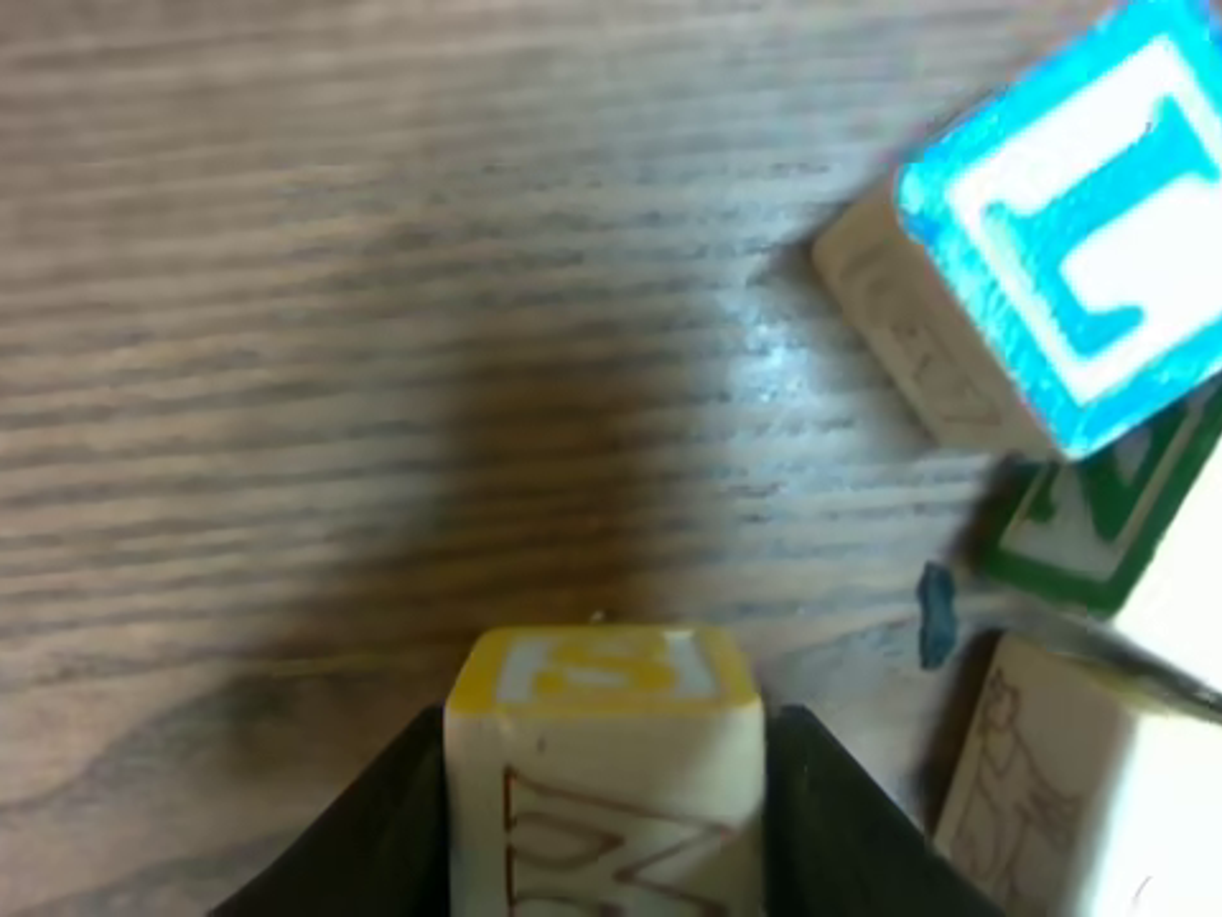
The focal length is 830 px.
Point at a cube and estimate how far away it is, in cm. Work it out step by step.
Location: (1103, 238)
Edge pixels: (988, 102), (1185, 390)
Size in pixels = sqrt((1185 - 988)**2 + (390 - 102)**2) = 349 px
Physical size ~ 3.0 cm
Depth = focal length * physical size / size in pixels = 830 * 3.0 / 349 = 7.1 cm
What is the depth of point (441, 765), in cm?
8.2
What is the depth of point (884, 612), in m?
0.103
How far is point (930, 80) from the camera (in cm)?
9.9
